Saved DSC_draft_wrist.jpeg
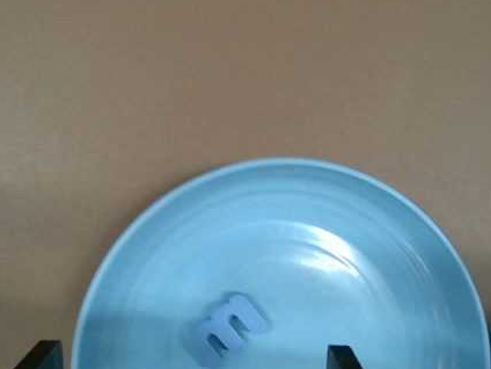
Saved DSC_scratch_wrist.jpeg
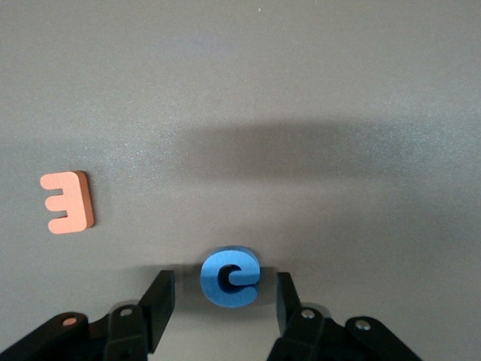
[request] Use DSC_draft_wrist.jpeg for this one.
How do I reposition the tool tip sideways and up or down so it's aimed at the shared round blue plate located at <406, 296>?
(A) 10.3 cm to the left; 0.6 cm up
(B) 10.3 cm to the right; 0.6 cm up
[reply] (B) 10.3 cm to the right; 0.6 cm up
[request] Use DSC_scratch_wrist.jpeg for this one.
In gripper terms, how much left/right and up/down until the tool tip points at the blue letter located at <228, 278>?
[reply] 0.3 cm to the right; 1.2 cm up
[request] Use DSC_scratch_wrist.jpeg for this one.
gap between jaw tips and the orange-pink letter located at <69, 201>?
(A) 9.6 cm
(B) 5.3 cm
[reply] (A) 9.6 cm
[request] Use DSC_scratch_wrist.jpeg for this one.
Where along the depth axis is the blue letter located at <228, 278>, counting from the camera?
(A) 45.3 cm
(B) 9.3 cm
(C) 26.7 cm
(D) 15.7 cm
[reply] (D) 15.7 cm
